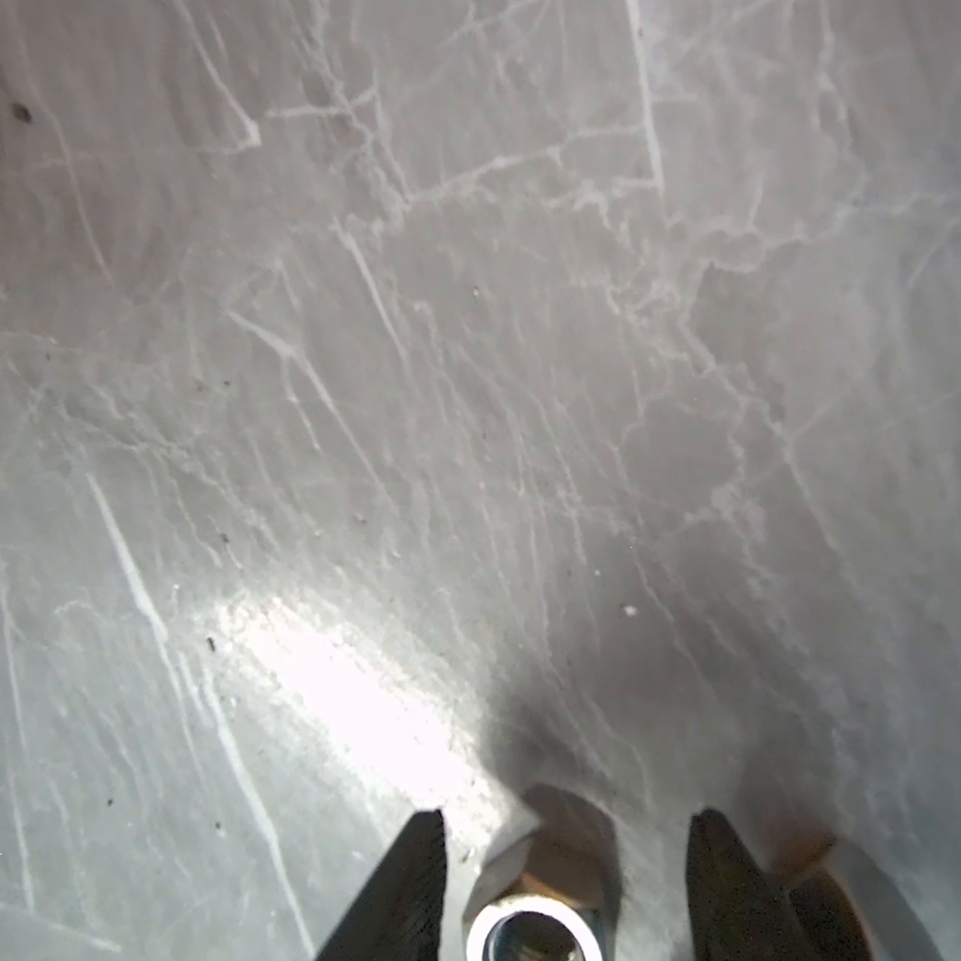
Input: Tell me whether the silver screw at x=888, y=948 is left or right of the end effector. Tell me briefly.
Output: To grasp the silver screw at x=888, y=948, the jaws have to slide right.
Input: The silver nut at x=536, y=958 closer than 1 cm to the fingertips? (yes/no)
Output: no
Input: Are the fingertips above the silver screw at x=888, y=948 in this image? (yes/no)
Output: Yes.
